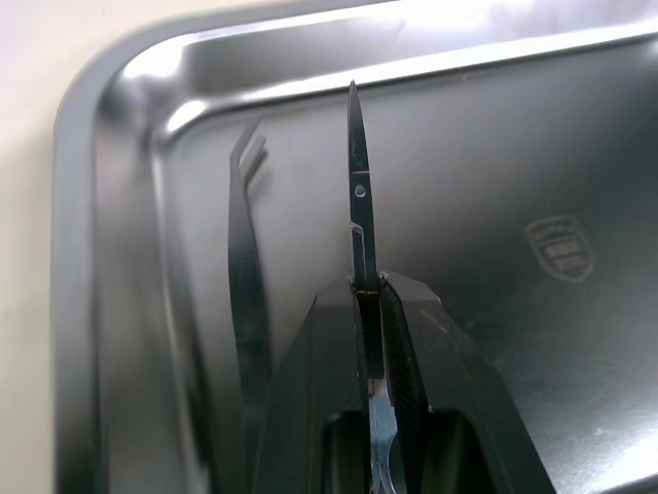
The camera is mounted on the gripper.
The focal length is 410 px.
So how far away from us is pixel (207, 176) in this picture?
=> About 148 millimeters.
What's the camera's distance to pixel (407, 75)?
=> About 170 millimeters.
Any idea how far pixel (407, 75) is from pixel (239, 362)?
=> About 132 millimeters.
What's the depth of pixel (492, 71) in this frame?
=> About 178 millimeters.
How far from pixel (492, 71) is pixel (207, 176)?
=> About 132 millimeters.
Range to pixel (415, 477)?
=> About 65 millimeters.
Pixel (359, 163) is less than 220 millimeters from camera, true? True or false?
=> True.
